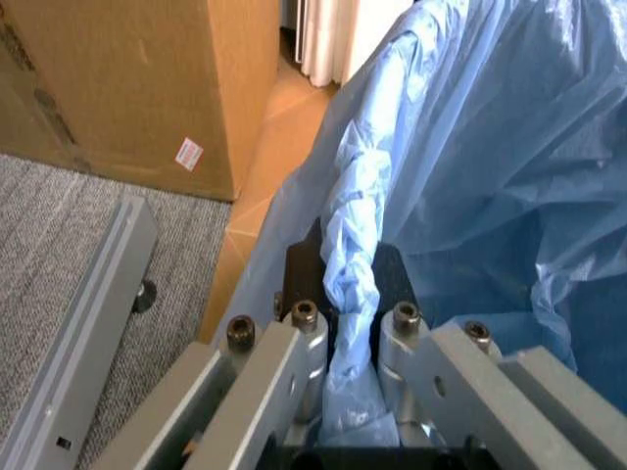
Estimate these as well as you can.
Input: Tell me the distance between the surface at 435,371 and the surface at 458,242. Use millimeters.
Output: 180 mm
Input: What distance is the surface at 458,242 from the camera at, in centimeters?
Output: 23.7 cm
